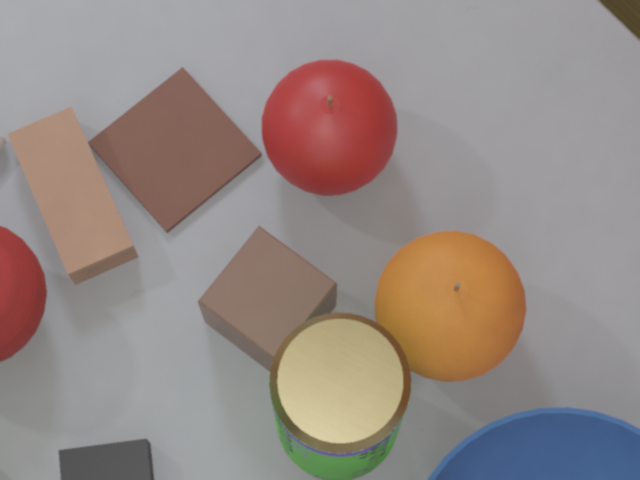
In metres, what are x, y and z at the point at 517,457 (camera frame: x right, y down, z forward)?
(0.104, 0.115, 0.753)

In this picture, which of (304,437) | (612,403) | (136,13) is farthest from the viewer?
(136,13)

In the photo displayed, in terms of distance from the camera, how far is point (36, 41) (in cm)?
83.9

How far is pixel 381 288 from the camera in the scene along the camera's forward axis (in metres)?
0.744

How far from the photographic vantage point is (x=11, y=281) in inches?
28.84

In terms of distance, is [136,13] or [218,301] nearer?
[218,301]

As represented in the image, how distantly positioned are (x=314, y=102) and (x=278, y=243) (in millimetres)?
77

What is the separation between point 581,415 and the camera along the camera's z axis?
28.87 inches

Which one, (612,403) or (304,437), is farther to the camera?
(612,403)

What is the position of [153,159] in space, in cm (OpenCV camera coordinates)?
(-9.5, -4.6, 81.3)

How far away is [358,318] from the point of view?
670 millimetres

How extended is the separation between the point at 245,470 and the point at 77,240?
15.5cm

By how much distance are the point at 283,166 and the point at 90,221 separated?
111 mm

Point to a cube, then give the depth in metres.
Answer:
(265, 296), 0.743 metres

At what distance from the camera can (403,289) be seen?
729 mm

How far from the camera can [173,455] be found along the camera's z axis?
772 mm

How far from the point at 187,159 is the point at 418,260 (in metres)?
0.160

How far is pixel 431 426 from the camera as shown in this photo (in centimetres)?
77.6

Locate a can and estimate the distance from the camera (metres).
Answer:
[339, 395], 0.658 metres
